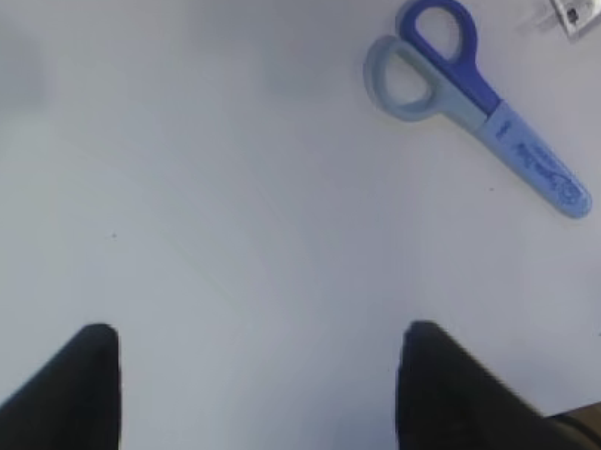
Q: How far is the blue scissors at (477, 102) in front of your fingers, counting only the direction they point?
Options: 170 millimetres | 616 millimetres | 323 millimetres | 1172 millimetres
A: 170 millimetres
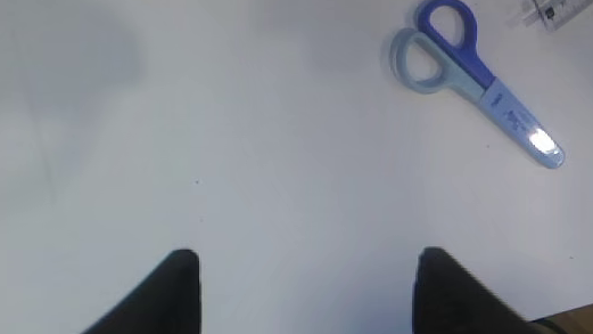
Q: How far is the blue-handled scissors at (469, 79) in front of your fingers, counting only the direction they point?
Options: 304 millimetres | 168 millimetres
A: 168 millimetres
